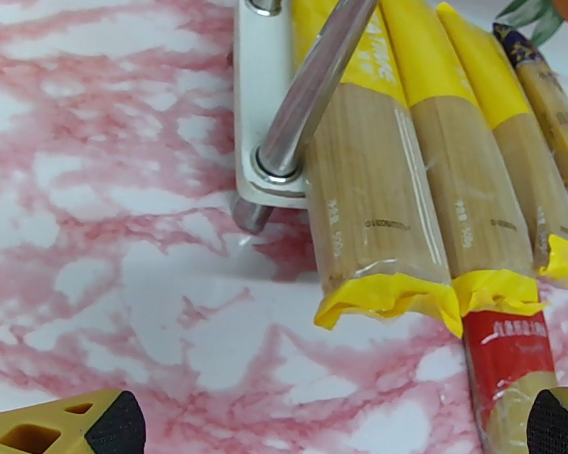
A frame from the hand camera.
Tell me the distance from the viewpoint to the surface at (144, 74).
About 36.7 centimetres.

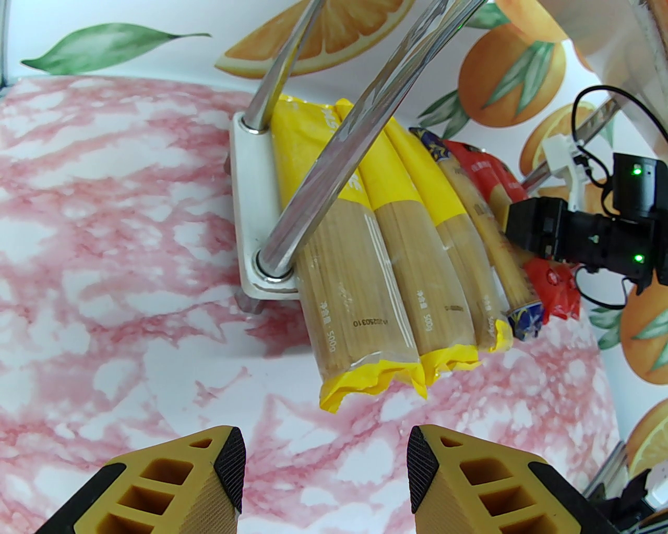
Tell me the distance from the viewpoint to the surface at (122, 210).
About 28.3 centimetres.

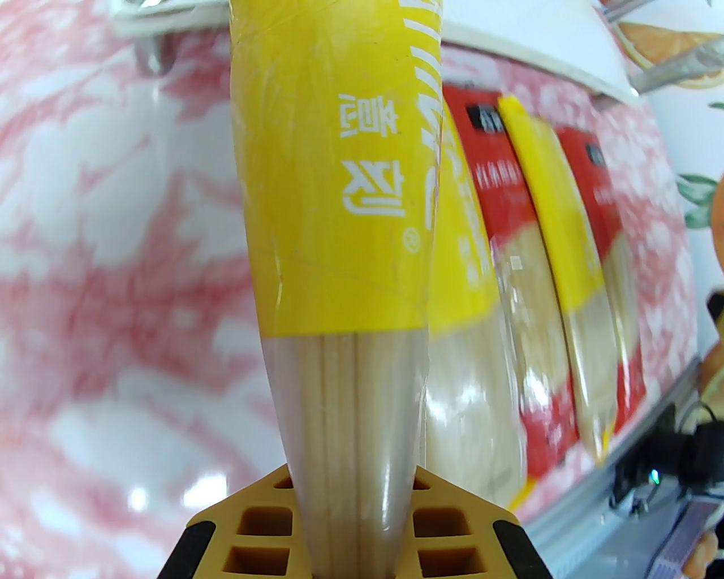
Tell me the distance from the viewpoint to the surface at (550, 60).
About 21.5 centimetres.

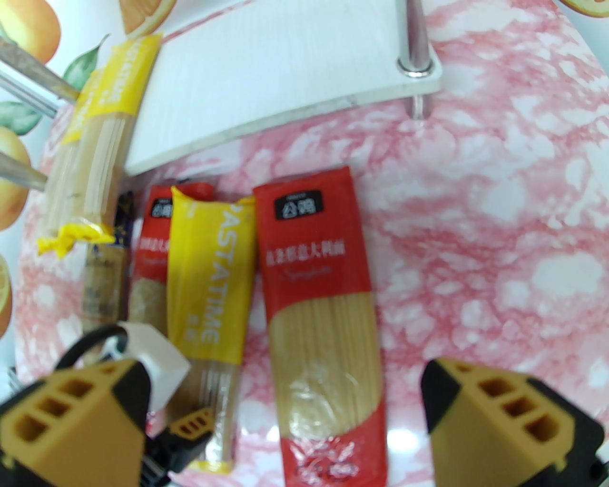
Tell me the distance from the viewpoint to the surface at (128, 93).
About 30.8 centimetres.

